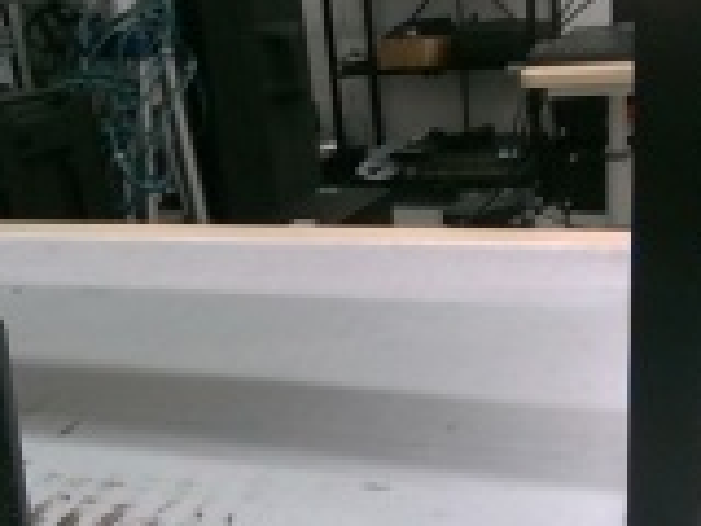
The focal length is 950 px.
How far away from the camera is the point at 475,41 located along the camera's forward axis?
9.899 feet

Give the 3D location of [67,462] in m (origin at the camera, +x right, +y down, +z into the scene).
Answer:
(-0.086, 0.061, 0.292)

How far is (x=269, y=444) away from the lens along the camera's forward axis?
289 mm

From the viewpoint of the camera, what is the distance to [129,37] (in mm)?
2421

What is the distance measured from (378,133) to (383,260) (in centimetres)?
309.4

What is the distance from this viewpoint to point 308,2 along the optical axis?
323.6 centimetres

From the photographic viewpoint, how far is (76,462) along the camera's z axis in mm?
291

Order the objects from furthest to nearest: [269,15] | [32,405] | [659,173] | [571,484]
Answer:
[269,15], [32,405], [571,484], [659,173]

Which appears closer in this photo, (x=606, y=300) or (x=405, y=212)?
(x=606, y=300)

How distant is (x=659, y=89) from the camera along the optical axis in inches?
6.36

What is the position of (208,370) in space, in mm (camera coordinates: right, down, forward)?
(-52, 40, 351)

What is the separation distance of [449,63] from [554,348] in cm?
280.2

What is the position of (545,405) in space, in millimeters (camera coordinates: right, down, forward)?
(62, 45, 297)

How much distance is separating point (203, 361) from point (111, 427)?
0.05 m

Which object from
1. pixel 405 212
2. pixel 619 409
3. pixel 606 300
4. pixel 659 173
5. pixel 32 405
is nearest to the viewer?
pixel 659 173

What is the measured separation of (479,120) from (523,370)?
3.12m

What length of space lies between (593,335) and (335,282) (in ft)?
0.43

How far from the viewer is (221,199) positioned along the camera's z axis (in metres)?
2.62

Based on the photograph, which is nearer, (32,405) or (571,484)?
(571,484)

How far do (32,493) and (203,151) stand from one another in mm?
2389

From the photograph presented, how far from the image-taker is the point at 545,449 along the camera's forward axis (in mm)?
271

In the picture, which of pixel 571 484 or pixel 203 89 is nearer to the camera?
pixel 571 484

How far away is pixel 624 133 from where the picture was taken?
167.8cm
